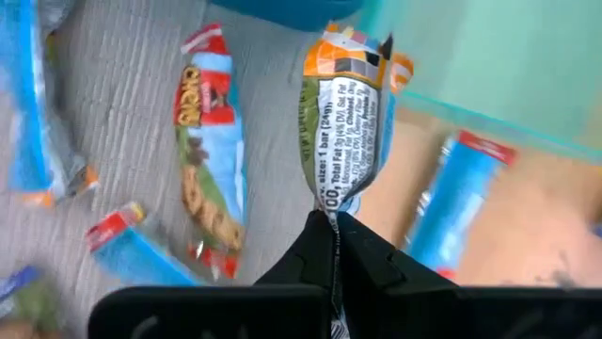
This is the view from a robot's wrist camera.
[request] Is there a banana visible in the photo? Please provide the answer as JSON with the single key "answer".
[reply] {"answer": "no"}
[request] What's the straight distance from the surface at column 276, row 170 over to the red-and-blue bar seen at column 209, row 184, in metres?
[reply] 0.043 m
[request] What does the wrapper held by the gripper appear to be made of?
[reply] The wrapper appears to be made of thin, flexible plastic film.
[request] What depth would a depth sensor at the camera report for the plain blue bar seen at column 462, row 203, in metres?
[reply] 0.176 m
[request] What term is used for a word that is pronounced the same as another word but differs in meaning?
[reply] Such a word is called a homophone.
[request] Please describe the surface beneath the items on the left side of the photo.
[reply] The items on the left lie on a greyish surface with a wood-like grain.
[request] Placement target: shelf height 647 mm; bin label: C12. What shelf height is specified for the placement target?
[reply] The specified shelf height is 647 mm.
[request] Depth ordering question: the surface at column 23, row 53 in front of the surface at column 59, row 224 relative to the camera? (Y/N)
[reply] Y
